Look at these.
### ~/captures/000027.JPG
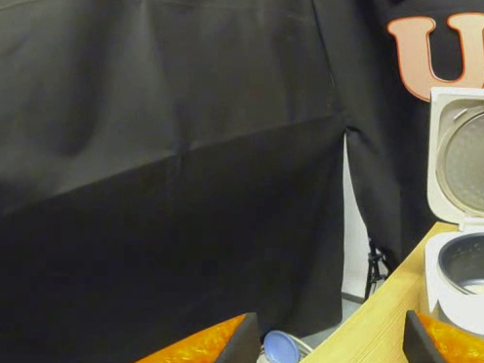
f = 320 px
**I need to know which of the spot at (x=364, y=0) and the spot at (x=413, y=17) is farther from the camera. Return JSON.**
{"estimate": "spot at (x=364, y=0)"}

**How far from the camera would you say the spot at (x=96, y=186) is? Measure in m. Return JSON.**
{"estimate_m": 0.506}

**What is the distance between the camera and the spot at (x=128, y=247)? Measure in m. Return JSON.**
{"estimate_m": 0.566}

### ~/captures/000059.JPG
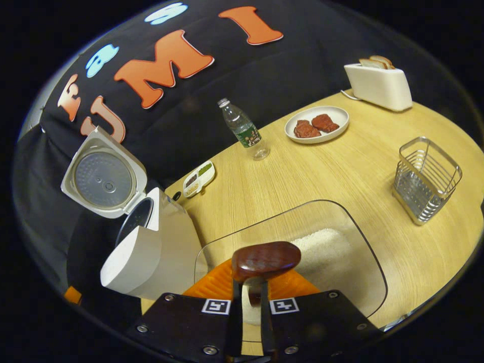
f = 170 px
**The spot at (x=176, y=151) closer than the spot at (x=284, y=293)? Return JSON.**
{"estimate": false}

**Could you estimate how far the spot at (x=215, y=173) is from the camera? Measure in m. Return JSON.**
{"estimate_m": 0.584}

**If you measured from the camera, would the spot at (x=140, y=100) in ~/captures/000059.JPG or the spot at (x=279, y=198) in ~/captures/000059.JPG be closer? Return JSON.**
{"estimate": "spot at (x=279, y=198) in ~/captures/000059.JPG"}

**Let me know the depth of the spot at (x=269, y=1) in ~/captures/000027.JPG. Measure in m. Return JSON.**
{"estimate_m": 0.813}

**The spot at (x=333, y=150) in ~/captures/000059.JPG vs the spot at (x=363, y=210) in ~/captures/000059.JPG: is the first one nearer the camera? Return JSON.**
{"estimate": false}

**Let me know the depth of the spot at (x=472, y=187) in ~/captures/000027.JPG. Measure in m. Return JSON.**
{"estimate_m": 0.402}

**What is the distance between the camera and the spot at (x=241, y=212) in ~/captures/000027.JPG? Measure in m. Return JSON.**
{"estimate_m": 0.766}

